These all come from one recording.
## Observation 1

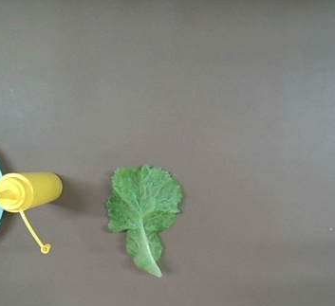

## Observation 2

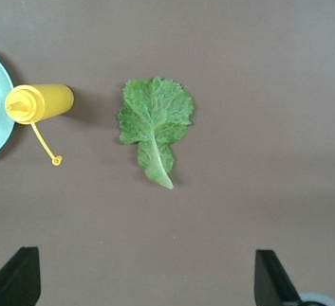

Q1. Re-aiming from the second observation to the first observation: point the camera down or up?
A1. up

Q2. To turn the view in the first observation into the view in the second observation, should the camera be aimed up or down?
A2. down

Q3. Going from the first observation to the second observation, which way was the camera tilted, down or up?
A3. down

